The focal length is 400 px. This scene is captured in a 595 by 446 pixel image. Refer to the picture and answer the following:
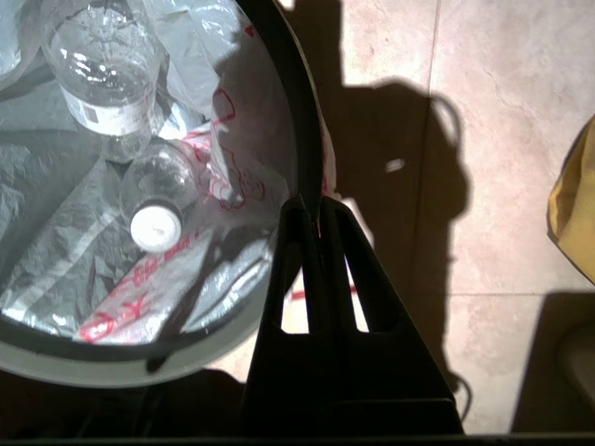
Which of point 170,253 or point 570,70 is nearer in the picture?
point 170,253

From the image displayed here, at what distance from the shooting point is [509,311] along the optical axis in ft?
1.790

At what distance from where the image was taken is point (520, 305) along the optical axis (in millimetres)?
542

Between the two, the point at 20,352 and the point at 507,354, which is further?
the point at 507,354

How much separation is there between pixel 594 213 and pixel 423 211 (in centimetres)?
17.5

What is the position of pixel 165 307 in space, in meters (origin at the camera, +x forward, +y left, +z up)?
(0.249, 0.084, -0.053)

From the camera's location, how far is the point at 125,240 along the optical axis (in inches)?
10.65

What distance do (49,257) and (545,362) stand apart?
627mm

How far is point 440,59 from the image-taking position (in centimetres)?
44.0

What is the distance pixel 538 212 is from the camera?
49.9 cm

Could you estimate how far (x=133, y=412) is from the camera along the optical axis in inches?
19.13

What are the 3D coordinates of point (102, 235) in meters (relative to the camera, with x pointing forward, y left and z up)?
(0.264, 0.132, -0.009)

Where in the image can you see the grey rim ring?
[74,371]

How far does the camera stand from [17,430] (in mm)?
608

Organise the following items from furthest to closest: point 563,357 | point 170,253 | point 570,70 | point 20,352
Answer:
point 563,357, point 570,70, point 170,253, point 20,352

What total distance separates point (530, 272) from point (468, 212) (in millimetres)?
123

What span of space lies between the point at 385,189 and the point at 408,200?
0.031 meters

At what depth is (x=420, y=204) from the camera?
497 mm
